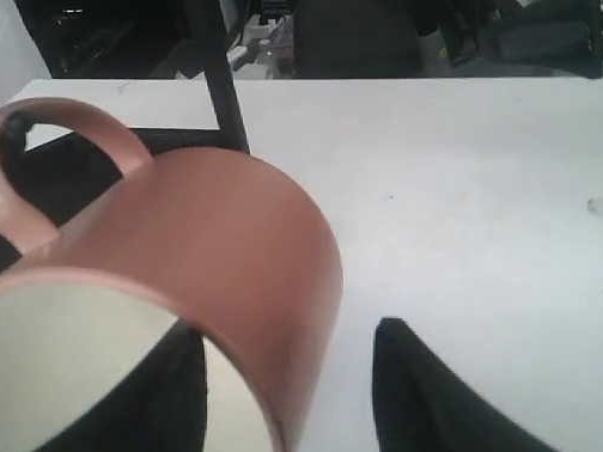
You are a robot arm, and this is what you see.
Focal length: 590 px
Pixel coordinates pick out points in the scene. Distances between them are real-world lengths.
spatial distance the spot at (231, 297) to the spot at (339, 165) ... 48.3 centimeters
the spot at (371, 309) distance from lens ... 44.6 centimeters
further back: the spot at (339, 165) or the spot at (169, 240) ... The spot at (339, 165)
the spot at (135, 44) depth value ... 248.0 centimeters
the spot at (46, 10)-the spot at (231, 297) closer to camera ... The spot at (231, 297)
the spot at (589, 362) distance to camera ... 38.5 centimeters
